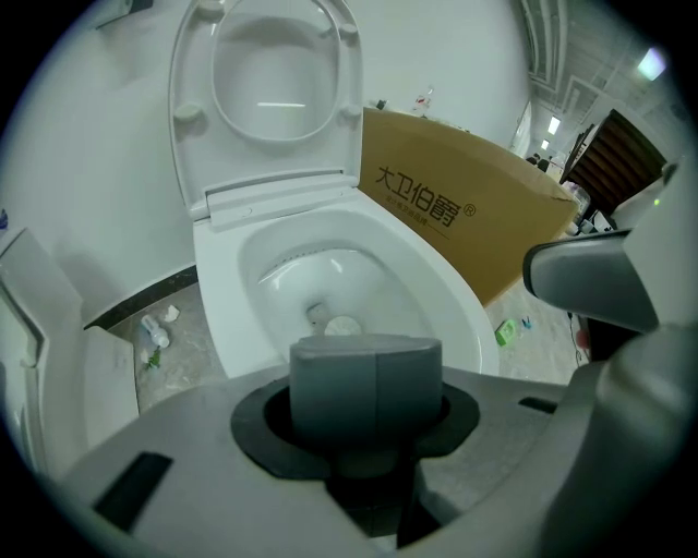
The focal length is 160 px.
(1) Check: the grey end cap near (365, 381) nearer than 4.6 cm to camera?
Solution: no
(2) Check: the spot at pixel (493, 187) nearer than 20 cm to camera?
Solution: no
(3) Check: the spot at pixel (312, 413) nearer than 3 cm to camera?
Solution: no
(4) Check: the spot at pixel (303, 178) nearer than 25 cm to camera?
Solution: no
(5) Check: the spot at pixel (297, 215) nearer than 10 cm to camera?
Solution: no
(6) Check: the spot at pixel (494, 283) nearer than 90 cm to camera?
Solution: yes
